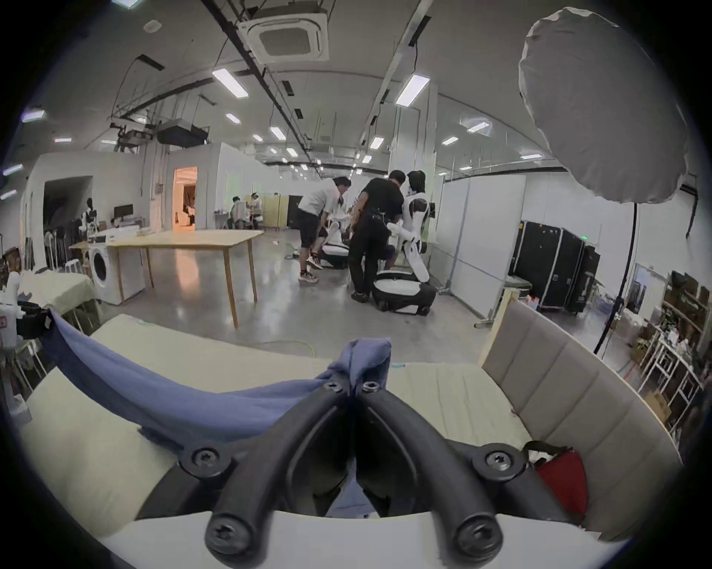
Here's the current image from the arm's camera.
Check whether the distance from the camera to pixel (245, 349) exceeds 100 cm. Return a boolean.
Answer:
false
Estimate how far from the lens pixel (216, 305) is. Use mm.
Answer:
Approximately 1921 mm.
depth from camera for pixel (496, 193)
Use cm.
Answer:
Depth: 199.5 cm.
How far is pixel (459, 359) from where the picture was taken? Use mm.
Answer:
Roughly 1550 mm from the viewpoint.
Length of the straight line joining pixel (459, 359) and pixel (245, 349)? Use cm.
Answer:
About 157.5 cm apart.
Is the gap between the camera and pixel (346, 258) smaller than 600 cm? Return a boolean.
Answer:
true
